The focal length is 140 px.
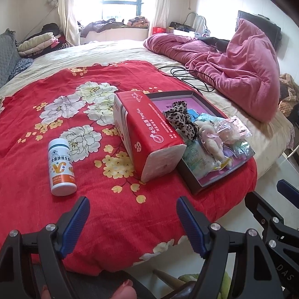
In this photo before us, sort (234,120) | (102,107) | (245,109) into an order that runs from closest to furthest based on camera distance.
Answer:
(234,120), (102,107), (245,109)

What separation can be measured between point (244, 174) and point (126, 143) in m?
0.30

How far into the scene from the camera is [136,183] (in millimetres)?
252

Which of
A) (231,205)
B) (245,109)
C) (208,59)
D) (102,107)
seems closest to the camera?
(231,205)

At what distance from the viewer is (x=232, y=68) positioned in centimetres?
56.7

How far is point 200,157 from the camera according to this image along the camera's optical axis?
9.87 inches

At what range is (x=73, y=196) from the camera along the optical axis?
21.6 cm

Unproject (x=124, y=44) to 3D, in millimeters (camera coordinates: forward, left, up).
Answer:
(1174, 221, 1114)

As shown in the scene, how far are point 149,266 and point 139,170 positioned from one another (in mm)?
571

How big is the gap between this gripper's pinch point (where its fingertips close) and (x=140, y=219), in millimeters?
102

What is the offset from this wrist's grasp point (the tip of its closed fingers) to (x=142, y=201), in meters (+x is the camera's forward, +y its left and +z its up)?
(0.098, -0.003, -0.041)

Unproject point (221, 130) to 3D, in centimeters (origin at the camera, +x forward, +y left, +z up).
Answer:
(27.3, -15.4, 4.3)

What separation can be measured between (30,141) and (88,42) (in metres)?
2.45

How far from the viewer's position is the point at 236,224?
1.898ft

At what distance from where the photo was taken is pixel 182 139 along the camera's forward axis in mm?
257

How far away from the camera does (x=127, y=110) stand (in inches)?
10.02

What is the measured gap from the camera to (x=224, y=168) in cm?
29.0

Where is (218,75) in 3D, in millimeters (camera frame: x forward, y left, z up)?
(568, -346, 366)

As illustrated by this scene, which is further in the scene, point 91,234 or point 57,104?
point 57,104

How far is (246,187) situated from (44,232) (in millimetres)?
404

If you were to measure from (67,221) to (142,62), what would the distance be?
812mm

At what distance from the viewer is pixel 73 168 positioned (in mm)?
253

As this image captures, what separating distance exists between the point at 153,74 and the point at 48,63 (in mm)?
880

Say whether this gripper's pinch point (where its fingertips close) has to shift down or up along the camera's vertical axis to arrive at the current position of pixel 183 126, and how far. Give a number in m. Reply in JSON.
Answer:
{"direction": "up", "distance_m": 0.085}

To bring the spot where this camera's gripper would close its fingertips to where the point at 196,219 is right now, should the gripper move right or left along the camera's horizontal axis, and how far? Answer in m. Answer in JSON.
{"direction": "right", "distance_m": 0.047}

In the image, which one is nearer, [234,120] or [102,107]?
[234,120]

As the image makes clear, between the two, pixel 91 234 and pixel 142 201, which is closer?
pixel 91 234
